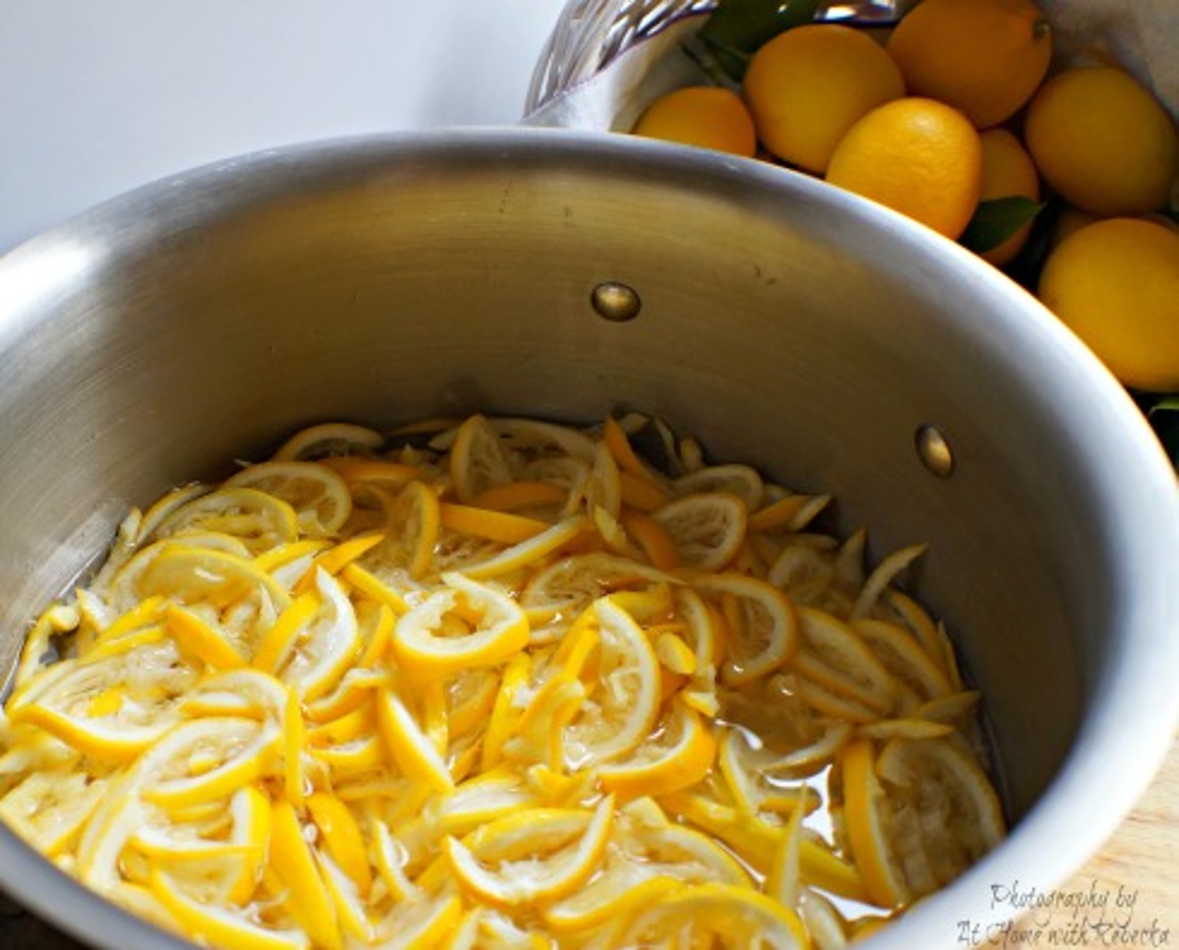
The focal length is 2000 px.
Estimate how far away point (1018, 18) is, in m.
0.85
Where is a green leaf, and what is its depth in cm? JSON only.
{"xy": [999, 222], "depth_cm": 84.0}
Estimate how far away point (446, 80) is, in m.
1.02
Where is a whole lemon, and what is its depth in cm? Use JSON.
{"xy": [816, 90], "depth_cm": 85.4}
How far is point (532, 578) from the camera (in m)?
0.82
